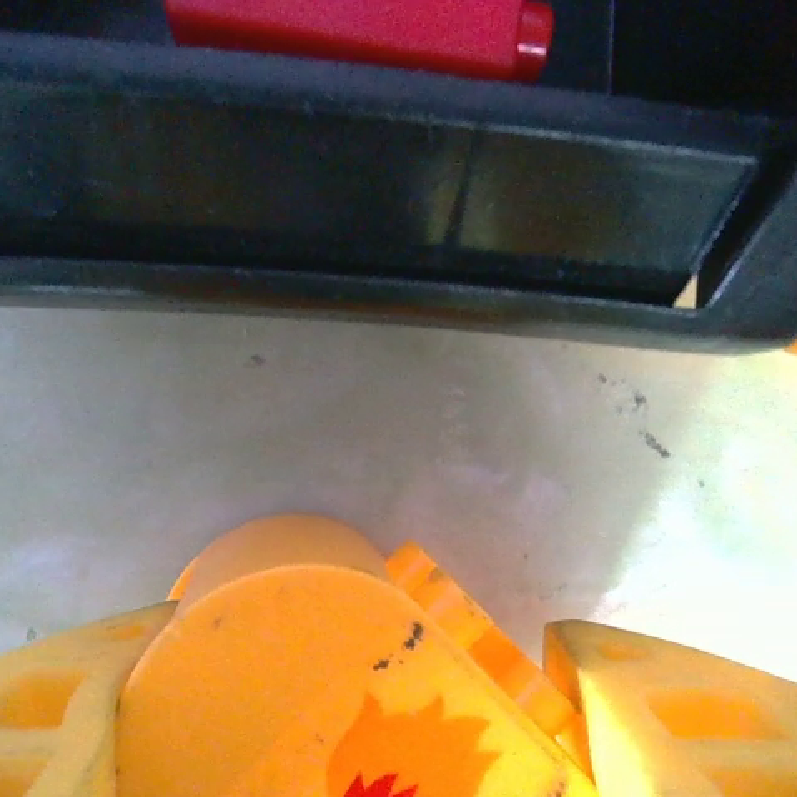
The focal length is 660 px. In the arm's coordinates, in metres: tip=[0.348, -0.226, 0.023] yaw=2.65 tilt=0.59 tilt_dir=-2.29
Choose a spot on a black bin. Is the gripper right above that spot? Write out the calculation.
Black bin: pixel (300, 200)
Where the gripper would land: (373, 603)
Gap right in the picture ~ -0.012 m
Gap up in the picture ~ 0.047 m
Picture right, in the arm's axes = (cos(yaw), sin(yaw)) = (cos(2.65), sin(2.65)) = (-0.882, 0.472)
Picture up, in the arm's axes = (-sin(yaw), cos(yaw)) = (-0.472, -0.882)
Move = gap right * picture right + gap up * picture up = -0.012 * (-0.882, 0.472) + 0.047 * (-0.472, -0.882) = (-0.012, -0.047) m
New position = tip + move = (0.348, -0.226) + (-0.012, -0.047) = (0.336, -0.273) m
Length of the move = sqrt((-0.012)**2 + (-0.047)**2) = 0.049 m
Lined up (within 0.02 m)? 0.049 >= 0.02, so no
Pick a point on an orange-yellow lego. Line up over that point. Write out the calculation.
Orange-yellow lego: pixel (316, 666)
Where the gripper would land: (373, 603)
Gap right in the picture ~ -0.009 m
Gap up in the picture ~ 0.001 m
Picture right, in the arm's axes = (cos(yaw), sin(yaw)) = (cos(2.65), sin(2.65)) = (-0.882, 0.472)
Picture up, in the arm's axes = (-sin(yaw), cos(yaw)) = (-0.472, -0.882)
Move = gap right * picture right + gap up * picture up = -0.009 * (-0.882, 0.472) + 0.001 * (-0.472, -0.882) = (0.007, -0.005) m
New position = tip + move = (0.348, -0.226) + (0.007, -0.005) = (0.355, -0.231) m
Length of the move = sqrt(0.007**2 + (-0.005)**2) = 0.009 m
Lined up before moving (within 0.02 m)? 0.009 < 0.02, so yes
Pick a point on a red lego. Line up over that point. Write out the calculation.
Red lego: pixel (350, 34)
Where the gripper would land: (373, 603)
Gap right in the picture ~ -0.007 m
Gap up in the picture ~ 0.066 m
Picture right, in the arm's axes = (cos(yaw), sin(yaw)) = (cos(2.65), sin(2.65)) = (-0.882, 0.472)
Picture up, in the arm's axes = (-sin(yaw), cos(yaw)) = (-0.472, -0.882)
Move = gap right * picture right + gap up * picture up = -0.007 * (-0.882, 0.472) + 0.066 * (-0.472, -0.882) = (-0.025, -0.062) m
New position = tip + move = (0.348, -0.226) + (-0.025, -0.062) = (0.323, -0.288) m
Length of the move = sqrt((-0.025)**2 + (-0.062)**2) = 0.067 m
Lined up before moving (within 0.02 m)? 0.067 >= 0.02, so no
